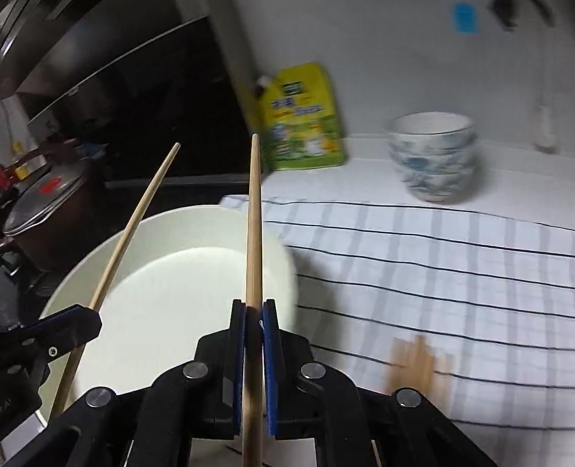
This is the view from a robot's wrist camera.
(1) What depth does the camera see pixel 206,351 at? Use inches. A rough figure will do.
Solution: 3
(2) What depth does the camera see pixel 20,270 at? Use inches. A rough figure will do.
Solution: 21
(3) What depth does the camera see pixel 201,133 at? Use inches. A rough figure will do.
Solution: 21
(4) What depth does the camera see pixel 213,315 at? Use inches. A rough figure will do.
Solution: 12
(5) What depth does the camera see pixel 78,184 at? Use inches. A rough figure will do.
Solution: 14
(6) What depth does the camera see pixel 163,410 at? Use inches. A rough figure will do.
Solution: 2
